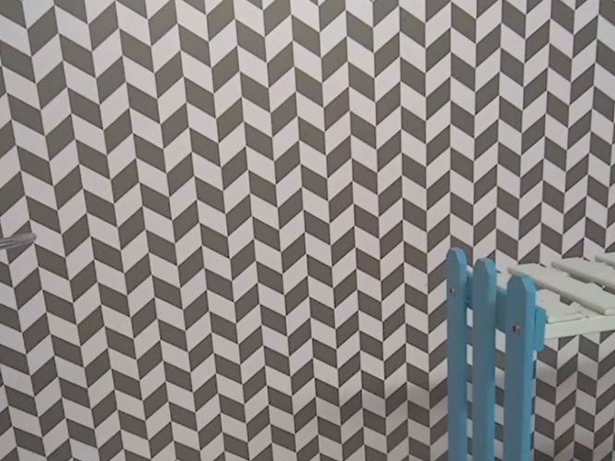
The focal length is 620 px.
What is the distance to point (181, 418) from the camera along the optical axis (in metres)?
0.609

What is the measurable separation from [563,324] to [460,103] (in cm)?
34.8

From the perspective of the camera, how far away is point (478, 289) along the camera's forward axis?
380 mm

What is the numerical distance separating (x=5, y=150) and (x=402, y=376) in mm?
448

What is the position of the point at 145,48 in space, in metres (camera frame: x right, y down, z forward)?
(-0.146, -0.149, 0.553)

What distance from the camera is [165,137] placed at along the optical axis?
1.861 feet

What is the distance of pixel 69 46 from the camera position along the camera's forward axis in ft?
1.759

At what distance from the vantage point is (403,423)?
67.4 centimetres

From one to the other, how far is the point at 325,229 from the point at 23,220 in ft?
0.953

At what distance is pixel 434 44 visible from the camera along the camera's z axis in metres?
0.625

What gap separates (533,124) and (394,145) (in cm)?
14.4

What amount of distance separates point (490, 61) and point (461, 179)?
0.351ft

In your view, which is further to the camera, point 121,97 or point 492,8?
point 492,8

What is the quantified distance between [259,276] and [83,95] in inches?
9.04

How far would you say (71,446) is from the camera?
22.95 inches

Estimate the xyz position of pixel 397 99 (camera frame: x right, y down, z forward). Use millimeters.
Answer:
(82, -113, 623)

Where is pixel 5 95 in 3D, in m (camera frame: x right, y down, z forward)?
(-0.267, -0.110, 0.528)

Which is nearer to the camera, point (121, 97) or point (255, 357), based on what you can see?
point (121, 97)

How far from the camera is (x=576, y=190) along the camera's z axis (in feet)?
2.269

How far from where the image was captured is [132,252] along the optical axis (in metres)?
0.575

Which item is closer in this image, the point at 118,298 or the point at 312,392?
the point at 118,298
